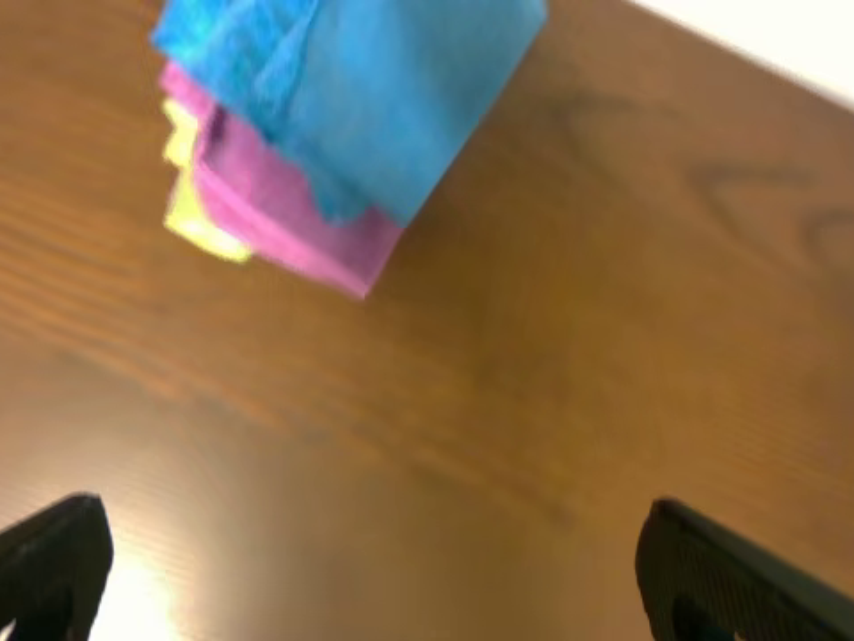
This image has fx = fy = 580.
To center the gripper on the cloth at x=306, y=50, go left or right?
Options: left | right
left
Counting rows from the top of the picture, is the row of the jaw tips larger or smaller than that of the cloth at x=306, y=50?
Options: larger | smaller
larger
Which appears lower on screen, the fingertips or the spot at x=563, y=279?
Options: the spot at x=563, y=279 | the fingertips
the fingertips
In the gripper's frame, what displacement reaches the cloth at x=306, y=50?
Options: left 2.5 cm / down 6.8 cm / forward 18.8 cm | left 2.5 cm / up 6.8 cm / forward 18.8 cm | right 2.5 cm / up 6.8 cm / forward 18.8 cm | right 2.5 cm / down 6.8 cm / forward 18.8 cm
left 2.5 cm / up 6.8 cm / forward 18.8 cm
